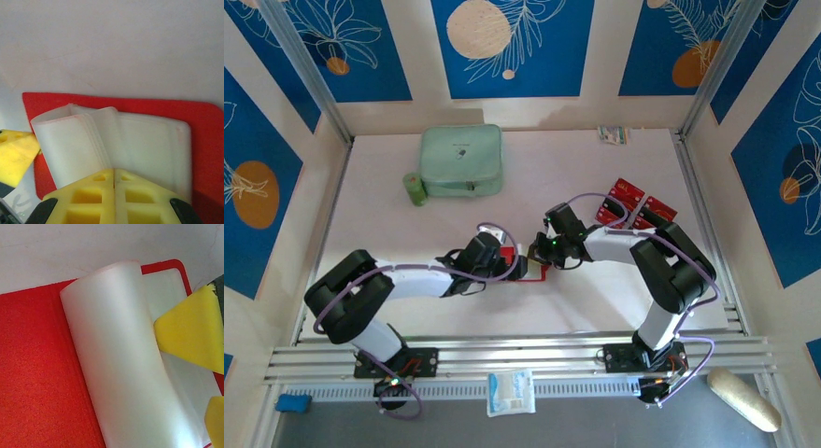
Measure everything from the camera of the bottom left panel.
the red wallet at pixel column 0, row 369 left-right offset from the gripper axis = 1.3 inches left.
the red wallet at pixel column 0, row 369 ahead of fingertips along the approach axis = 0.6 inches.
